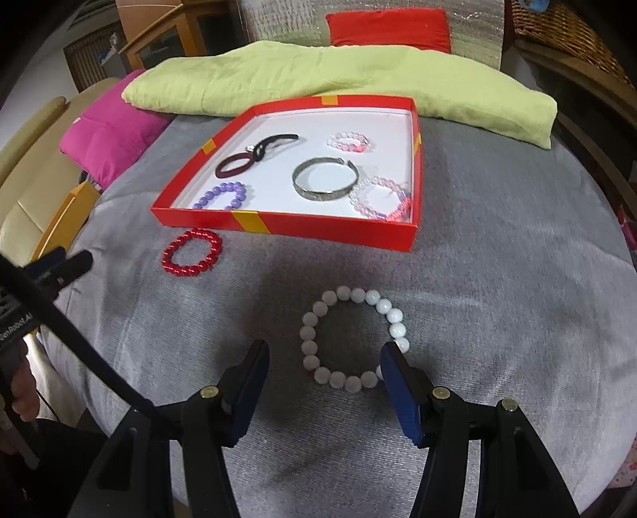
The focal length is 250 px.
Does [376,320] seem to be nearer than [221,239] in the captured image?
Yes

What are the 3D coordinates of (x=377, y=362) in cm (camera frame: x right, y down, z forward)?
(3.3, 4.9, 13.8)

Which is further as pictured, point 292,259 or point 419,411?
point 292,259

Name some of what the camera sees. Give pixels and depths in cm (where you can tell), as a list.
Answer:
- black band (259,150)
- nubby grey blanket (498,299): 14.4 cm

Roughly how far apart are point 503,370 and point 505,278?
0.072 meters

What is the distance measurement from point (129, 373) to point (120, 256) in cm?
15.9

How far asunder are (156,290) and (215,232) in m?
0.080

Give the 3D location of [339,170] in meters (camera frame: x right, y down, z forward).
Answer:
(0.017, -0.110, 0.226)

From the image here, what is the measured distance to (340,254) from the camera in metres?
0.180

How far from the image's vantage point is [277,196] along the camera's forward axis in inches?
8.64

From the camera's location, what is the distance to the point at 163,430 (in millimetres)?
52

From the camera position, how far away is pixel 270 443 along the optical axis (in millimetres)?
122

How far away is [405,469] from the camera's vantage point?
0.105 meters

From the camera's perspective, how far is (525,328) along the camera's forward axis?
0.130 metres

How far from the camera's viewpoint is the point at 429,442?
0.058 m

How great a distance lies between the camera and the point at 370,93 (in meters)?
0.291

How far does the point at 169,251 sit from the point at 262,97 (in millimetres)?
311
